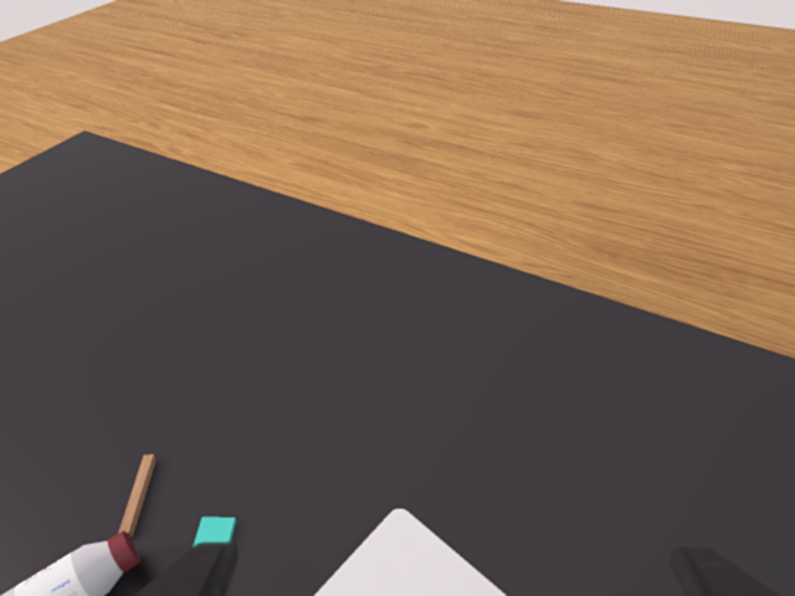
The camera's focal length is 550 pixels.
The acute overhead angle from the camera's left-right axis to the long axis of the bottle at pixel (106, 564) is 37 degrees.
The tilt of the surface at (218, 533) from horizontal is 0 degrees.
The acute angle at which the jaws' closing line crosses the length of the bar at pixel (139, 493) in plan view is 87 degrees.
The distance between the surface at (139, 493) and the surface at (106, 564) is 7.8 centimeters.
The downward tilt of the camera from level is 44 degrees.
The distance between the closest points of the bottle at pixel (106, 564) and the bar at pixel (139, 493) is 1.0 centimeters.
